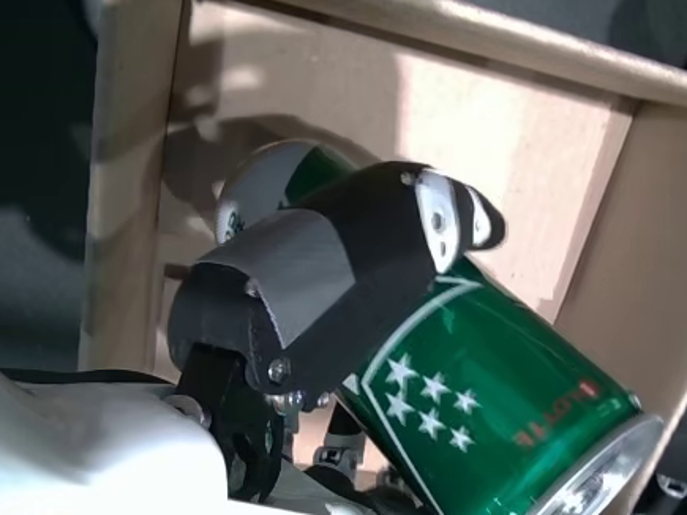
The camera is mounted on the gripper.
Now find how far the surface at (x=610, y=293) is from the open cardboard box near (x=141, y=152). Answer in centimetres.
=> Around 18.5 centimeters.
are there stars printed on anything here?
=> Yes, white stars
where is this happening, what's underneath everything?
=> It's inside an open cardboard box with a plain brown bottom.
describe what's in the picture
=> A black robotic hand is at a shiny green Lotte can inside a cardboard box, with a rounded white and green object behind it.
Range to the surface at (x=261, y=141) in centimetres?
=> Somewhere near 23.6 centimeters.
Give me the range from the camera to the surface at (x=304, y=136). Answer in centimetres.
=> 23.7 centimeters, roughly.
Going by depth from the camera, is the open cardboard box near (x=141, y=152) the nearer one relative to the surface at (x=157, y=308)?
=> yes
